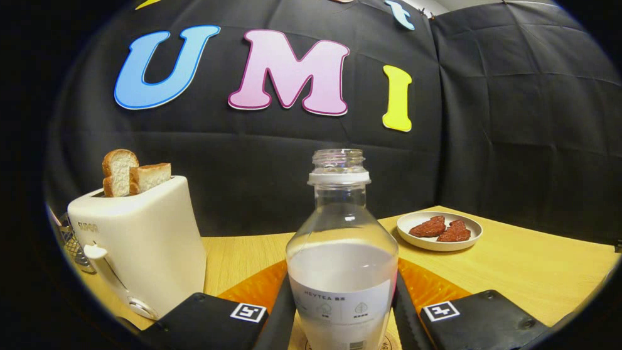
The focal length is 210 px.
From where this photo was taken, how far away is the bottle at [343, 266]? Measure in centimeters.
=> 8.7
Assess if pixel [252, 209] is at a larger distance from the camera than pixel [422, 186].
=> no
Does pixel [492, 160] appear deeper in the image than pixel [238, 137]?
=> yes
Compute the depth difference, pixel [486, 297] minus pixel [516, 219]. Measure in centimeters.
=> -50.0
